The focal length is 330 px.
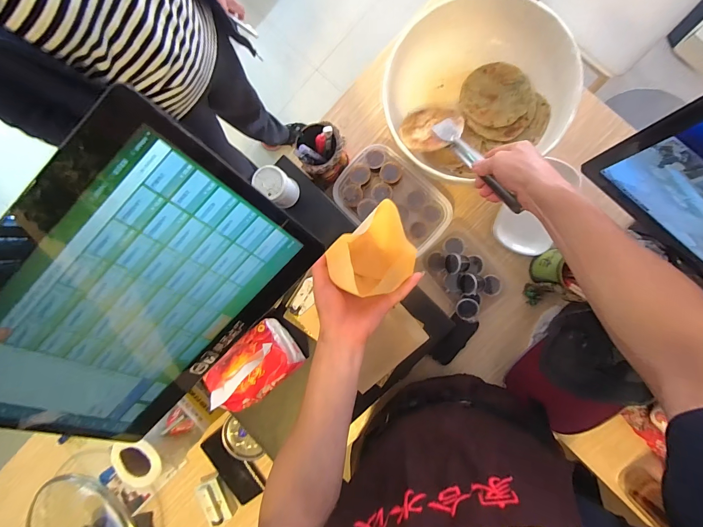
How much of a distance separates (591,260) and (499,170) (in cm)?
15.6

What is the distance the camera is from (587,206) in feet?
1.18

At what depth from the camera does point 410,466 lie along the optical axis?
34.3 cm

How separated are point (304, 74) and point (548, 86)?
3.462 ft

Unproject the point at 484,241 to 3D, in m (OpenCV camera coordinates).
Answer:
(0.255, -0.043, 0.640)

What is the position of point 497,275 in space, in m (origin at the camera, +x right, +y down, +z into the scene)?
(0.271, 0.021, 0.616)

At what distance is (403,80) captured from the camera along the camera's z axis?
1.963 ft

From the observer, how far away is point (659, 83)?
3.867ft

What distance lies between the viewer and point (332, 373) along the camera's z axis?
0.41 meters

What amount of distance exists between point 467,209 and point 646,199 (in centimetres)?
26.2

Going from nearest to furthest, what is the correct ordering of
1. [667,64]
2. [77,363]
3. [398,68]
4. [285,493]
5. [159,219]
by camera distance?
[159,219] → [77,363] → [285,493] → [398,68] → [667,64]

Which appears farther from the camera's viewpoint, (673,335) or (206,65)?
(206,65)

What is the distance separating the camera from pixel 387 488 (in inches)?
13.05

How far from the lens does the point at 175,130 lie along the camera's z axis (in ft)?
0.85

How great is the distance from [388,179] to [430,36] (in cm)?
24.2

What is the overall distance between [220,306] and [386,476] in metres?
0.25

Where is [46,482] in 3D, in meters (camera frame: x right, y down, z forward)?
(-0.657, 0.471, 0.716)

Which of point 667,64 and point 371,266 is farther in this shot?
point 667,64

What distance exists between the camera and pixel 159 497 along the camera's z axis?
71.6 cm

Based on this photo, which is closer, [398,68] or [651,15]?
[398,68]

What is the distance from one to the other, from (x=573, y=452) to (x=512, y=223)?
0.43 meters

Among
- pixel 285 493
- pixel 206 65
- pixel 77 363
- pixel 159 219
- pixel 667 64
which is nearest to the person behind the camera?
pixel 159 219

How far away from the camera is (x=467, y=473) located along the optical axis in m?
0.31
